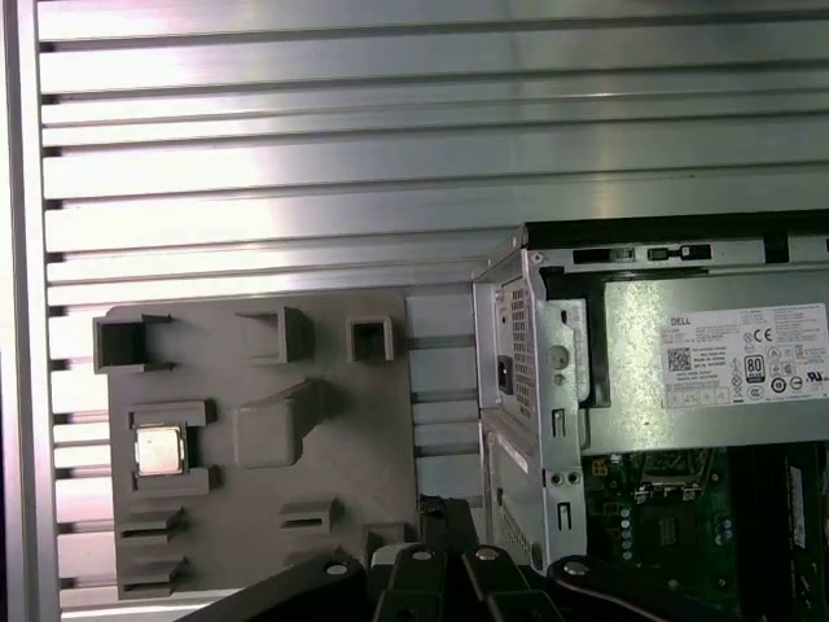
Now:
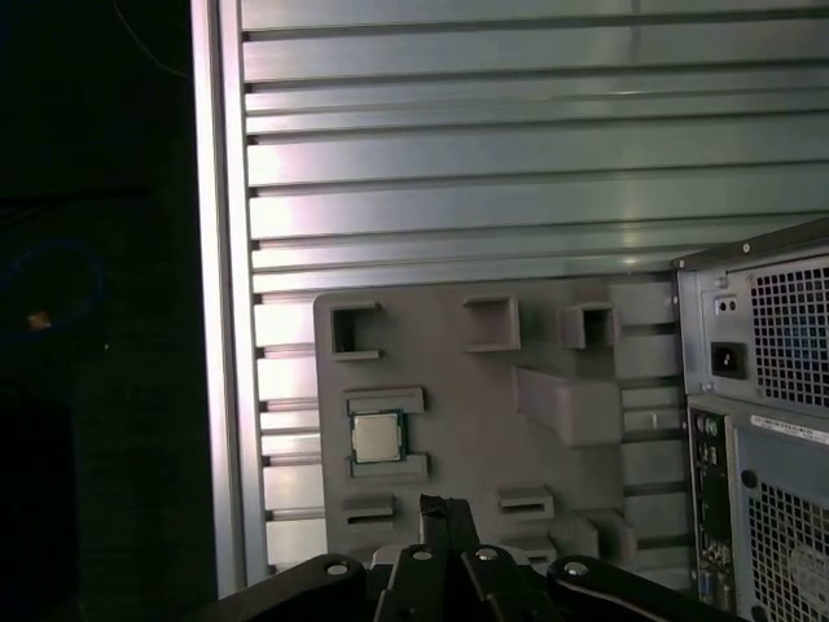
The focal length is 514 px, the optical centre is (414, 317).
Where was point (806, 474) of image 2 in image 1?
[516, 495]
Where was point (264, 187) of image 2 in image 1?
[62, 199]
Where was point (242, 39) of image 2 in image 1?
[40, 49]
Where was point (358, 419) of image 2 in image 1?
[140, 432]
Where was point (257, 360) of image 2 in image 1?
[51, 373]
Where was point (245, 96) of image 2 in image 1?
[42, 107]
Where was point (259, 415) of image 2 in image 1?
[53, 427]
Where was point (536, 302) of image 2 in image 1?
[326, 314]
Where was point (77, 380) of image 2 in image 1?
hidden
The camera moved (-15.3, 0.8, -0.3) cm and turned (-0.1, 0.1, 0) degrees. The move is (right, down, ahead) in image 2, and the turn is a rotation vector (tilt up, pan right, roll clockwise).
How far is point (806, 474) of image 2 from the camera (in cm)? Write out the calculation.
Match in image 1: (516, 495)
Lens distortion: small
With the camera's turn undone = (516, 495) rotated by (0.1, -0.1, 0) degrees = (515, 494)
Parallax in x = 515 − 806 = -291 px
Pixels from centre = 515 − 414 = 101 px
Depth = (focal length × move right − pixels from centre × move ahead) ÷ parallax = (514 × (-15.3) − 101 × (-0.3)) ÷ (-291) = (-7864.2 − (-30.3)) ÷ (-291) = -7833.9 ÷ (-291) = 26.9 cm
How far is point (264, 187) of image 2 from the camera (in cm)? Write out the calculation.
Match in image 1: (62, 199)
Lens distortion: small
With the camera's turn undone = (62, 199) rotated by (0.1, -0.1, 0) degrees = (61, 198)
Parallax in x = 61 − 264 = -203 px
Pixels from centre = 61 − 414 = -353 px
Depth = (focal length × move right − pixels from centre × move ahead) ÷ parallax = (514 × (-15.3) − (-353) × (-0.3)) ÷ (-203) = (-7864.2 − 105.9) ÷ (-203) = -7970.1 ÷ (-203) = 39.3 cm
